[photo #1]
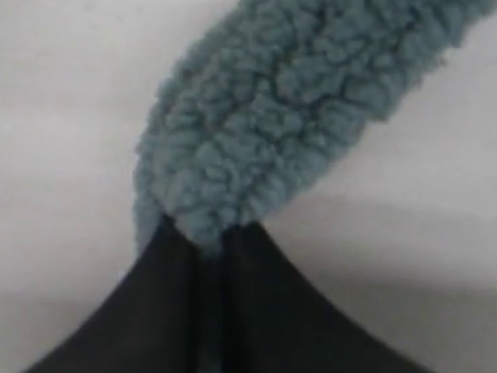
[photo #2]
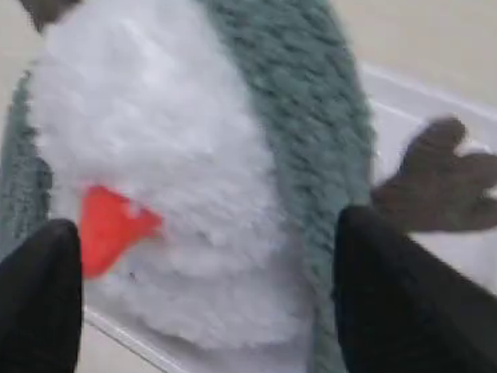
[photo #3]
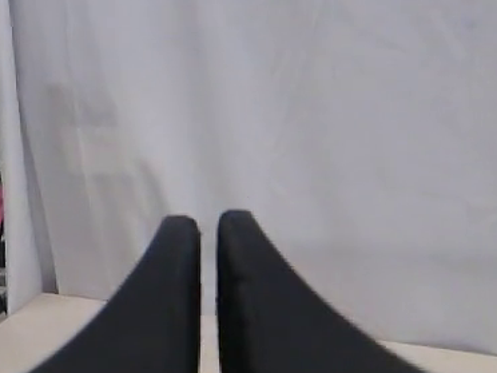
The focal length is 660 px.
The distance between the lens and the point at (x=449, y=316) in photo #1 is 0.16 m.
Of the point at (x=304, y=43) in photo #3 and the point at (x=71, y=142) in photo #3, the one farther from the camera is the point at (x=71, y=142) in photo #3.
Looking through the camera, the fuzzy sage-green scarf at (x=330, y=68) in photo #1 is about 0.14 m away.
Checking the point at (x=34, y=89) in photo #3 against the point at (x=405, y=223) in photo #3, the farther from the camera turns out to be the point at (x=34, y=89) in photo #3.
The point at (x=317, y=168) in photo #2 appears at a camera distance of 0.19 m.
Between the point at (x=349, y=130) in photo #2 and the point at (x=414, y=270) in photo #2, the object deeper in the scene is the point at (x=349, y=130) in photo #2.
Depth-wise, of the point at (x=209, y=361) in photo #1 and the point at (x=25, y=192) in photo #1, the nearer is the point at (x=209, y=361) in photo #1.
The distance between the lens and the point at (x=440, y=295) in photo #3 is 0.85 m.
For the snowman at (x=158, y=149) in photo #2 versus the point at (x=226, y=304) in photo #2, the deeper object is the point at (x=226, y=304) in photo #2.
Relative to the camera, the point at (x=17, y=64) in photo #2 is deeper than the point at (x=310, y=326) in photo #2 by 0.15 m.
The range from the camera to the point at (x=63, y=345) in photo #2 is 0.11 m.
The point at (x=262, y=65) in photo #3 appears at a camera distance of 0.82 m.
